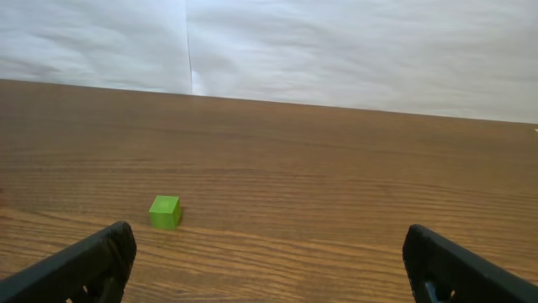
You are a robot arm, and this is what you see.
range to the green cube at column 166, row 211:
304 mm.
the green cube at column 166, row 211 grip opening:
35 mm.
